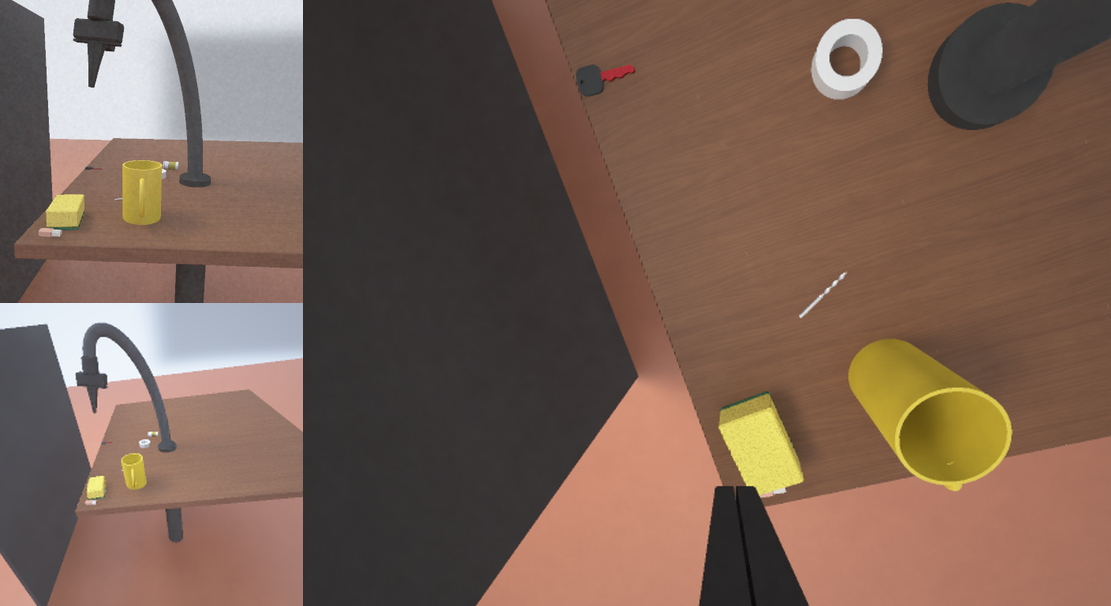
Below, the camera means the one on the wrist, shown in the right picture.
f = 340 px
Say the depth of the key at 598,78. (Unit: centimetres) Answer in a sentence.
The camera sees the key at 598,78 at a depth of 32.5 cm.
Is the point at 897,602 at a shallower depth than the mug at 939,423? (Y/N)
N.
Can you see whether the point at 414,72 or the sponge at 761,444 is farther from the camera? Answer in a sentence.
Ranking the point at 414,72 and the sponge at 761,444 by depth, the farther comes out as the point at 414,72.
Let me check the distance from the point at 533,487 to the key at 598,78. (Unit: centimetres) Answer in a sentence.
distance from the point at 533,487 to the key at 598,78 is roughly 60.1 cm
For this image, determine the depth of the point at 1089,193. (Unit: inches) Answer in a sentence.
Looking through the camera, the point at 1089,193 is about 12.1 in away.
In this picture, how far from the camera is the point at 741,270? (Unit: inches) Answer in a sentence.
The point at 741,270 is at a depth of 13.9 in.
